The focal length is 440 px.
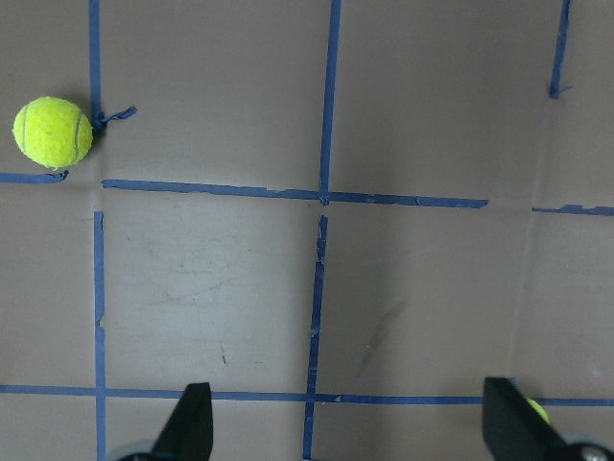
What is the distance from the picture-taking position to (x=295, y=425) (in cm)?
52.9

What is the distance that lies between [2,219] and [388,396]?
1.545ft

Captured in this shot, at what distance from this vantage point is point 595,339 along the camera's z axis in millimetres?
534

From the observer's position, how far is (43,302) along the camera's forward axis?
1.588 feet

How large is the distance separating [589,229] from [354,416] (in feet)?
1.15

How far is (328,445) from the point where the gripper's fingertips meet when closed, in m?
0.43

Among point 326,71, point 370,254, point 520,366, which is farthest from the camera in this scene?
point 520,366

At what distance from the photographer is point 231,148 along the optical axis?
46.9 centimetres

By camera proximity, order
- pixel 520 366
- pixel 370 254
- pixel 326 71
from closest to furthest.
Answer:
pixel 326 71 → pixel 370 254 → pixel 520 366

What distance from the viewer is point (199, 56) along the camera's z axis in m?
0.45

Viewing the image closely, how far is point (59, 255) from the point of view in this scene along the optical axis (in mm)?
477

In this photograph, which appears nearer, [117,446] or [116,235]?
[116,235]

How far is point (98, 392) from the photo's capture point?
0.51 meters

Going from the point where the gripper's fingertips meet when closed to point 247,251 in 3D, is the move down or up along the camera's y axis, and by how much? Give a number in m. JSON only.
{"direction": "up", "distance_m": 0.035}

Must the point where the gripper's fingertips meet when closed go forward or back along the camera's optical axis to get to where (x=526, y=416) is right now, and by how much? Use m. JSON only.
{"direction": "back", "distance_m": 0.041}

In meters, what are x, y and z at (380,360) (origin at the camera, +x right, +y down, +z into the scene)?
(0.081, 0.154, 0.521)

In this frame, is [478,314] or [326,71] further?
[478,314]

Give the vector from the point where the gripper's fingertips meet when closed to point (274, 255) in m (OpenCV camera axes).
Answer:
(-0.052, -0.029, 0.331)

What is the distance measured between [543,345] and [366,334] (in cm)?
21.6

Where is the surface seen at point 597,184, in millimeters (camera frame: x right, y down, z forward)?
(324, -51, 501)

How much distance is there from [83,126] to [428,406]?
0.49m

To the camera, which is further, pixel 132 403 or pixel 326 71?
pixel 132 403

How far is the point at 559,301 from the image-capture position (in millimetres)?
523

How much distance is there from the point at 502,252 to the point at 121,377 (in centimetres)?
45.8

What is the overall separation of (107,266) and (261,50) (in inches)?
11.10

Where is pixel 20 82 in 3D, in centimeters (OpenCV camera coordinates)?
(-29.2, -14.8, 44.4)

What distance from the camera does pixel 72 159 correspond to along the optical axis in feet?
1.38
